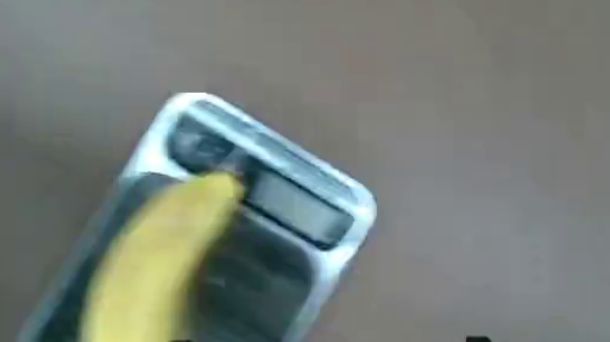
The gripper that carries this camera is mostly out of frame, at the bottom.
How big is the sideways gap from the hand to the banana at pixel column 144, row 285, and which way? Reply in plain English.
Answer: Measured left/right from the fingertips, the banana at pixel column 144, row 285 sits 11.4 centimetres left.
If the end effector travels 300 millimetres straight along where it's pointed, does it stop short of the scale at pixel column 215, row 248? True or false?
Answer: False
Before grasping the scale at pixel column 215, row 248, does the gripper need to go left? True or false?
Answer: True
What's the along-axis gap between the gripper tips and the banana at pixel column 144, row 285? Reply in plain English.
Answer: Depth-wise, along the approach, the banana at pixel column 144, row 285 lies in front of the fingers by 10.3 centimetres.
